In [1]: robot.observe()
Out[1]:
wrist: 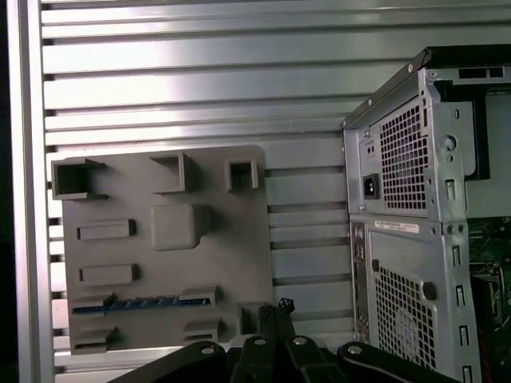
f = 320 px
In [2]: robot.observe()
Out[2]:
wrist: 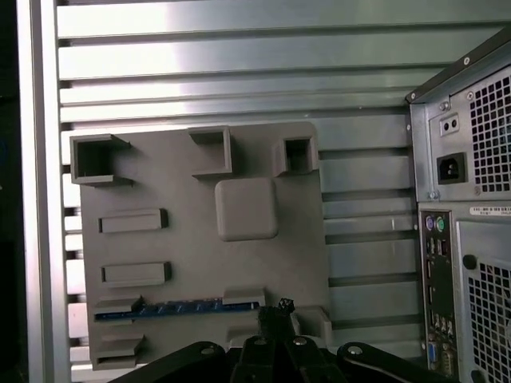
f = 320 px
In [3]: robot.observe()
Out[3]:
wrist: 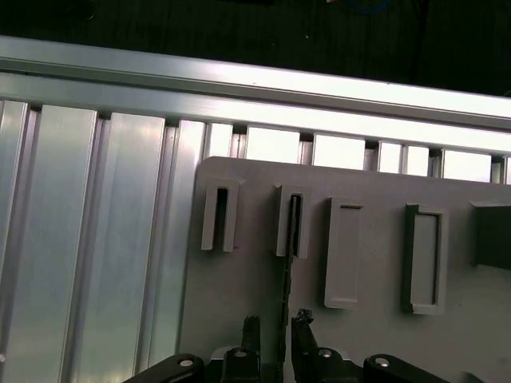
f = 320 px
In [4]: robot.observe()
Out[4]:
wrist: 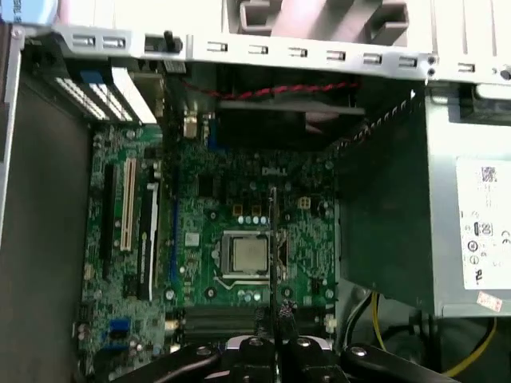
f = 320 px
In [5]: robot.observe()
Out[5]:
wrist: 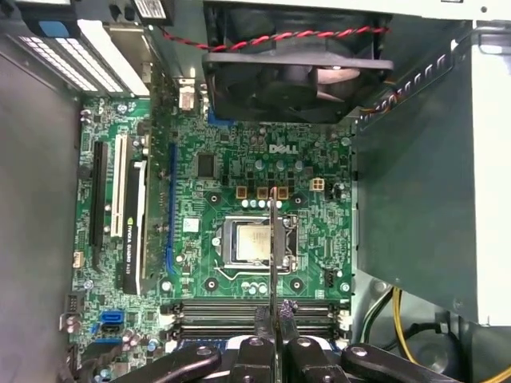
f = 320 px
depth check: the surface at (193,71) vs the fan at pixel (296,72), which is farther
surface at (193,71)
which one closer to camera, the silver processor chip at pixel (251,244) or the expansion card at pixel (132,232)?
expansion card
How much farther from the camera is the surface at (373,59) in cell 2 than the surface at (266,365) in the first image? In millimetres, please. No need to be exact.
207
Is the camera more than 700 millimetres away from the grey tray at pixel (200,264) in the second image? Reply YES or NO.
NO
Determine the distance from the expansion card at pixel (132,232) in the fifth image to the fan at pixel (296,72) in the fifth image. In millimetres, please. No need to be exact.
142
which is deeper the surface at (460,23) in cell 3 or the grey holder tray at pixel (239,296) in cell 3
surface at (460,23) in cell 3
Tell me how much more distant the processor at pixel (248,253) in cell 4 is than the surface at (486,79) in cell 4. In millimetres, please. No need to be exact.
122
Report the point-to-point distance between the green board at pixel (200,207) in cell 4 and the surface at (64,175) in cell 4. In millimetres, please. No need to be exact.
120
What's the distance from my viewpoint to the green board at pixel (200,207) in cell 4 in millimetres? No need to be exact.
315
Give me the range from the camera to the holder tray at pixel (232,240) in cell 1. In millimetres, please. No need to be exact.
338
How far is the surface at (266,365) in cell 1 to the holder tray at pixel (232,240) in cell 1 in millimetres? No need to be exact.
246
